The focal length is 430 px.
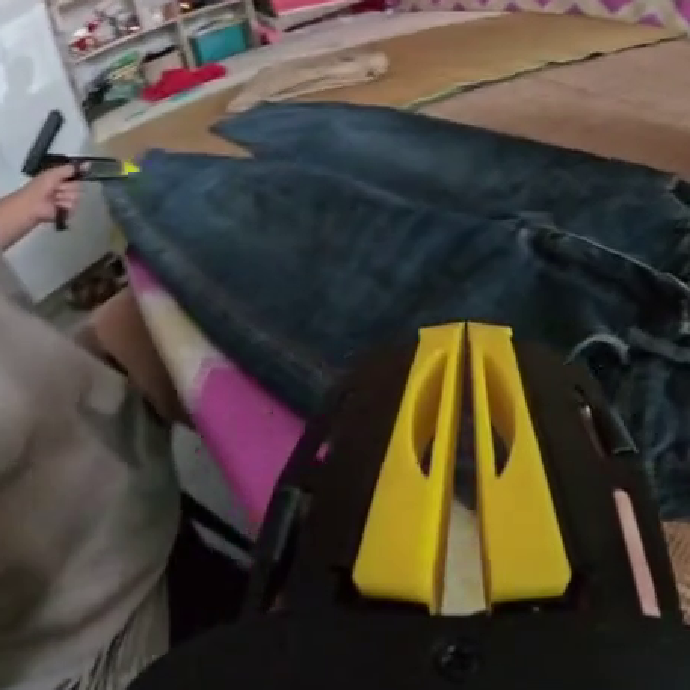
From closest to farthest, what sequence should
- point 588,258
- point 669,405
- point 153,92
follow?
1. point 669,405
2. point 588,258
3. point 153,92

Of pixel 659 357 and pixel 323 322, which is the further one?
pixel 323 322

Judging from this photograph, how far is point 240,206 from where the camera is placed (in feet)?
2.664

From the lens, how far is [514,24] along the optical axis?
1.903 meters

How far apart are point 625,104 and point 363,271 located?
2.985 ft

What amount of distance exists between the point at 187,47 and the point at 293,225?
3.680 meters

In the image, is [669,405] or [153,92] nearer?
[669,405]

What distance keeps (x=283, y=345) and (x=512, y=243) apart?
302 mm

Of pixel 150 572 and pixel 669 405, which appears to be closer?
pixel 669 405

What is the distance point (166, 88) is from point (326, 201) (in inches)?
97.44

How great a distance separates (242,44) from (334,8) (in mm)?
867

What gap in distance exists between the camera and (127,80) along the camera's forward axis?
305.7 centimetres

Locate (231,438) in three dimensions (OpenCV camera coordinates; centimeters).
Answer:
(-12.8, 10.1, 47.7)

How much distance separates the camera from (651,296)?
35.8cm

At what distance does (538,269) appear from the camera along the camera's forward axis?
17.60 inches

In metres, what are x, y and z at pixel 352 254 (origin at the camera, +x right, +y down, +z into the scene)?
(0.007, -0.122, 0.585)

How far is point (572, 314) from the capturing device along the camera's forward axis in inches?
15.21

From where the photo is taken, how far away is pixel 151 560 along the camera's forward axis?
0.536 m

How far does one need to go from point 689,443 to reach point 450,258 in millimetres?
335

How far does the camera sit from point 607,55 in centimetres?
125.3

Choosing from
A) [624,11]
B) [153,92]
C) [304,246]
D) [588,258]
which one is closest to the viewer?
[588,258]

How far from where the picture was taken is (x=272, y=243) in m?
0.684

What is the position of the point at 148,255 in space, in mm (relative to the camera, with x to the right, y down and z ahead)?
(-389, -165, 811)
